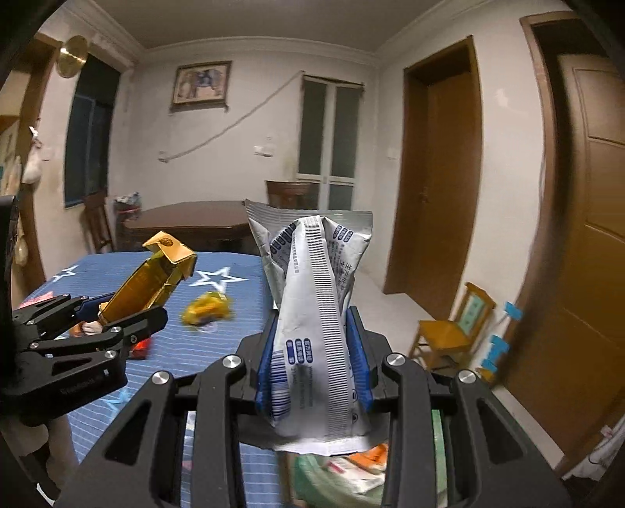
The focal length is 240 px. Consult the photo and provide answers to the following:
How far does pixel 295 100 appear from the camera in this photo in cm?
190.9

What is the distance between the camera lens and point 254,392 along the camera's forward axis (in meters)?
0.063

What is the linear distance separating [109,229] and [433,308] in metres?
2.805

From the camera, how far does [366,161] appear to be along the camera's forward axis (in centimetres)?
223.9

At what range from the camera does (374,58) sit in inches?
69.25

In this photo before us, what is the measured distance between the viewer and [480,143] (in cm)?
94.5

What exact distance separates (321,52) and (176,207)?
2.018 m

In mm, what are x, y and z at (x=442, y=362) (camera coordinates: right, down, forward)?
(713, 581, 1116)

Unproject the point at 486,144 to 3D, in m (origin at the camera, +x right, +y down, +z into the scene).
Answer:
(0.888, -0.590, 0.907)

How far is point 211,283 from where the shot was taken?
1.782 ft

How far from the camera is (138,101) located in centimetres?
153.4

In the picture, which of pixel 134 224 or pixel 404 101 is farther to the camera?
pixel 404 101

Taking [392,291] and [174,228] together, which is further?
[392,291]

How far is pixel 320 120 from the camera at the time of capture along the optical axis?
2.064 meters

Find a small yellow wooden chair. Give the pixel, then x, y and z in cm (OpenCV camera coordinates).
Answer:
[453, 332], at (71.9, 38.8, 105.9)

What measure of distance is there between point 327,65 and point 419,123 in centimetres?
112.7

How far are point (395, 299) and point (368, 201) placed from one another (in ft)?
3.352

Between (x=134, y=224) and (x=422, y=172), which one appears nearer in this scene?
(x=134, y=224)
